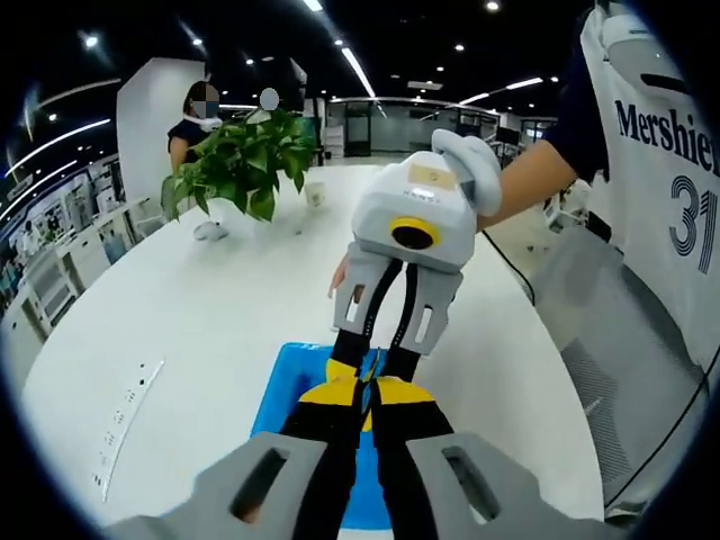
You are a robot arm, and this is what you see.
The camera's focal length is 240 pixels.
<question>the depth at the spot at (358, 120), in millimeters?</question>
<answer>5345</answer>
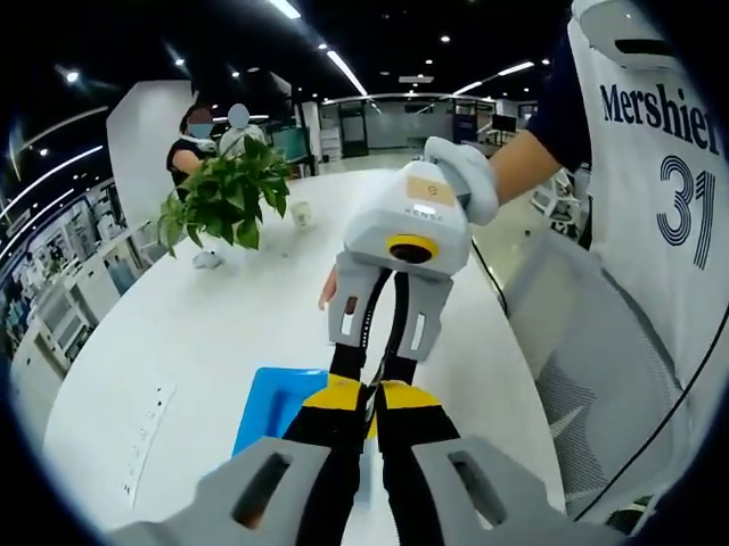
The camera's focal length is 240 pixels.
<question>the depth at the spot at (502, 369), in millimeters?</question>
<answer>284</answer>
